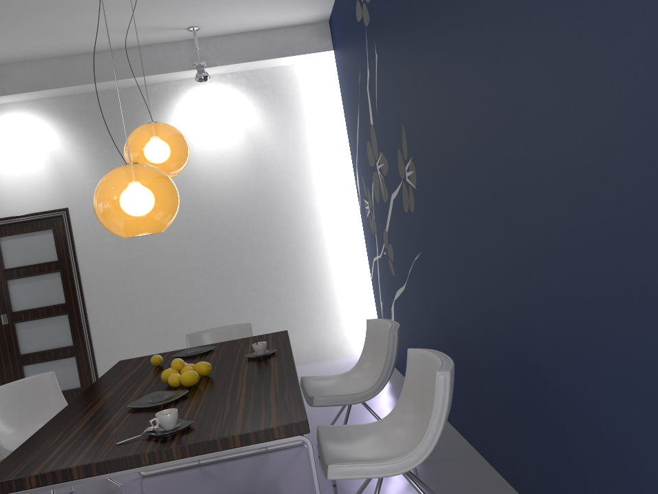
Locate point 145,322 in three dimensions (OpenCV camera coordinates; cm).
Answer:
(-194, 79, 643)

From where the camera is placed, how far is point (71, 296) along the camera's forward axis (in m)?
6.37

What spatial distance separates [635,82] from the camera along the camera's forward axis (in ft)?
5.15

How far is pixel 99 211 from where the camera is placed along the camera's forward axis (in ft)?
8.25

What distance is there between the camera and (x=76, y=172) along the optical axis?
6333mm

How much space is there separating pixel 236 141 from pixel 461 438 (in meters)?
3.99

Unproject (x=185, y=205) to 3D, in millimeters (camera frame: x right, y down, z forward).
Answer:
(-1513, -433, 6452)

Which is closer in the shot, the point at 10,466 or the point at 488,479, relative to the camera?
the point at 10,466

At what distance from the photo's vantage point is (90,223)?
635cm

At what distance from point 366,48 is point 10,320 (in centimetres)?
453

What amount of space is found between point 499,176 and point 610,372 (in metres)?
0.94

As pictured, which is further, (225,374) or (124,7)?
(124,7)

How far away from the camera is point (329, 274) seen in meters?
6.62

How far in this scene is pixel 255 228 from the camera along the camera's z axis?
6.53 metres

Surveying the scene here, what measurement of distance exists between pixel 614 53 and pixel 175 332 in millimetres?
5573

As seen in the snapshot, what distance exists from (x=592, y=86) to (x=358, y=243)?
194 inches

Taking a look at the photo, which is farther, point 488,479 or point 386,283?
point 386,283

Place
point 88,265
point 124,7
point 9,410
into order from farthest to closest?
point 88,265
point 124,7
point 9,410

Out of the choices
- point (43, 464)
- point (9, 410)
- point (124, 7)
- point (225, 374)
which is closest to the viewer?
point (43, 464)

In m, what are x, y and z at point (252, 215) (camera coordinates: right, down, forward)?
(-0.82, -0.33, 6.53)

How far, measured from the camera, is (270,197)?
6.54 meters

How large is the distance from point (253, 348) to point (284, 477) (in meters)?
0.87

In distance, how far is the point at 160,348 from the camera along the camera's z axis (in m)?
6.45
